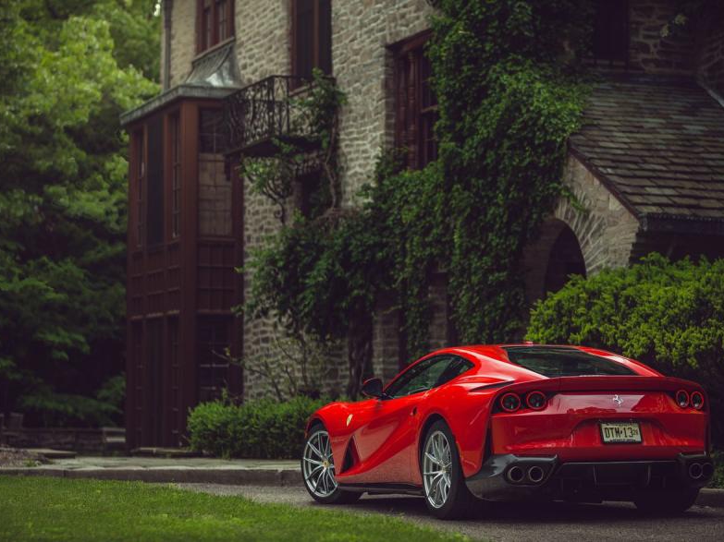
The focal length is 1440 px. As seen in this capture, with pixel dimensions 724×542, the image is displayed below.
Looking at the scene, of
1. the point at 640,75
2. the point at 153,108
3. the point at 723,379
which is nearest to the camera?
the point at 723,379

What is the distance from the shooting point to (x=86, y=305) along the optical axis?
34285 mm

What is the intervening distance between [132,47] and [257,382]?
707 inches

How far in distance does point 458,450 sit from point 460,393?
42 centimetres

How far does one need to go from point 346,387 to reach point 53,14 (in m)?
18.0

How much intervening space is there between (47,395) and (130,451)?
245 inches

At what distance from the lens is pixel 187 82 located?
1067 inches

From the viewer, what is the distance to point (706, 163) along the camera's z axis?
56.8 ft

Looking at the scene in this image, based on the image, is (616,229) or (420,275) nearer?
(616,229)

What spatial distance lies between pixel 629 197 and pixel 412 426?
5.90m

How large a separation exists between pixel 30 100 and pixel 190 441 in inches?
438

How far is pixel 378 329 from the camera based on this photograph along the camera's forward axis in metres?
22.4

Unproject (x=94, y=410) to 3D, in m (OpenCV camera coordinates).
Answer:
(-6.38, 3.33, 34.38)

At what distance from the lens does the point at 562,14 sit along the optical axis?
18820 millimetres

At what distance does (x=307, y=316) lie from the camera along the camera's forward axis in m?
22.9

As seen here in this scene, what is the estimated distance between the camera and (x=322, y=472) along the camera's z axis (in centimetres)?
1264

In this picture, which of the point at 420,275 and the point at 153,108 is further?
the point at 153,108

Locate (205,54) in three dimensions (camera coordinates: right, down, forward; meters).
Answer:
(-3.17, -4.39, 29.27)

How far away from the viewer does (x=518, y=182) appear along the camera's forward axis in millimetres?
18026

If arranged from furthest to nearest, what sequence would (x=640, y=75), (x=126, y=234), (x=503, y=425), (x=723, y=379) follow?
(x=126, y=234)
(x=640, y=75)
(x=723, y=379)
(x=503, y=425)

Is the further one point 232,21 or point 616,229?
point 232,21

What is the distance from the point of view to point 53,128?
33211 millimetres

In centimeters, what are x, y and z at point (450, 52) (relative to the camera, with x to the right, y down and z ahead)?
(117, -289, 1909)
